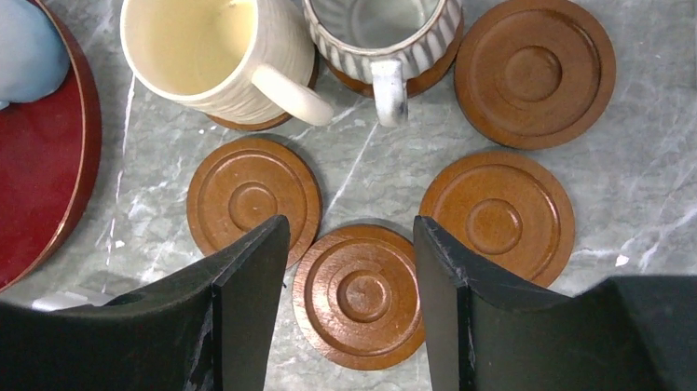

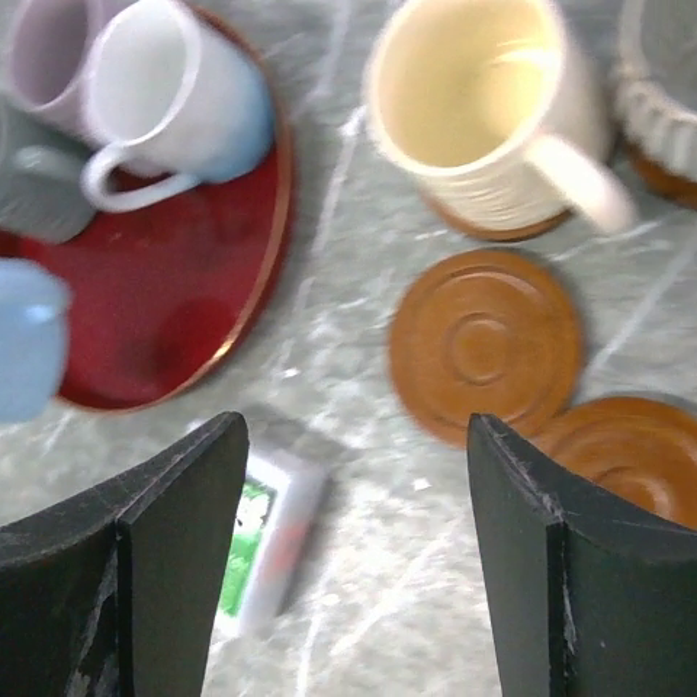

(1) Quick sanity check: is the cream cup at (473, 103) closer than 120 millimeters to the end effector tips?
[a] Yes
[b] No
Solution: b
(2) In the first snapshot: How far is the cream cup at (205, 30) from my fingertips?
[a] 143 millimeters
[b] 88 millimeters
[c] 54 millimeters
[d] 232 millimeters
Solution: d
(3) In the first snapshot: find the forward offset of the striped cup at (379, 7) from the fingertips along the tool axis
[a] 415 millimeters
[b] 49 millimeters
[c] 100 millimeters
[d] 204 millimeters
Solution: d
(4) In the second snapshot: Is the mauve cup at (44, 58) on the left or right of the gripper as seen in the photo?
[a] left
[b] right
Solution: a
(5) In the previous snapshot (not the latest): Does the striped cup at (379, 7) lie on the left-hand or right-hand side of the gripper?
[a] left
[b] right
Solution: b
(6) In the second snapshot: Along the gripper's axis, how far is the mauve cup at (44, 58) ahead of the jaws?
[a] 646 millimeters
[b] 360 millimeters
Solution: b
